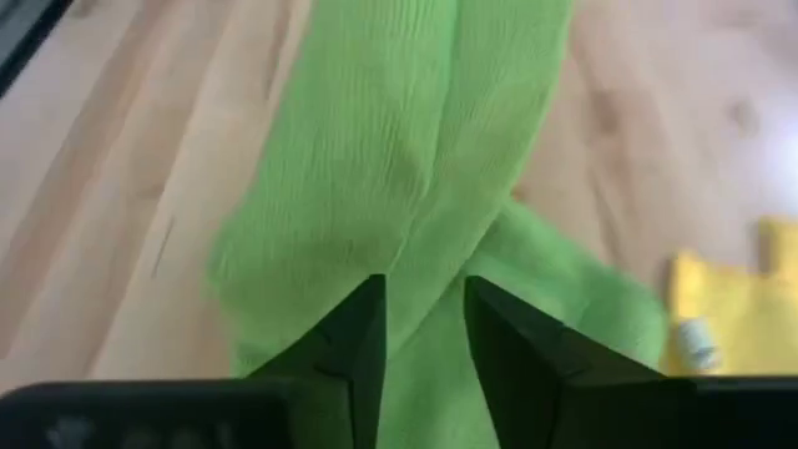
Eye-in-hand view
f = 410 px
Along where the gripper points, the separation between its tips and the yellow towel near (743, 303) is 4.4 cm.
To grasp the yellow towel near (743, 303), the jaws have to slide right.
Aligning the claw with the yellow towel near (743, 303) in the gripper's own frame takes 12.8 cm to the right and 3.0 cm down.
